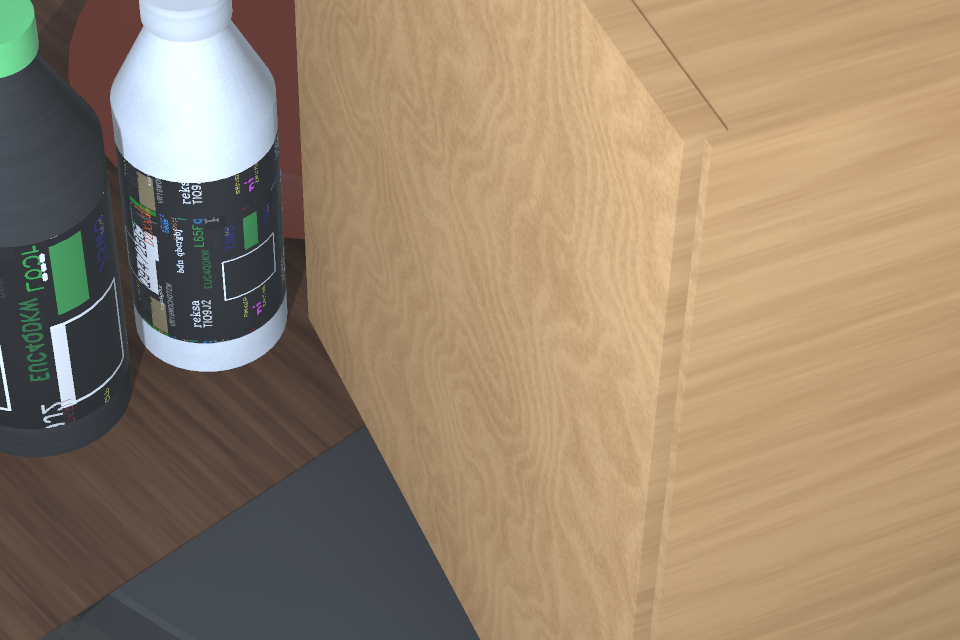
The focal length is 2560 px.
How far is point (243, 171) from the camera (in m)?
0.859
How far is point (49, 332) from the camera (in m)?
0.850
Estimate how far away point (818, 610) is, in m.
0.715
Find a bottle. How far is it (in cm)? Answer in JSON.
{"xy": [200, 187], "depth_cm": 85.6}
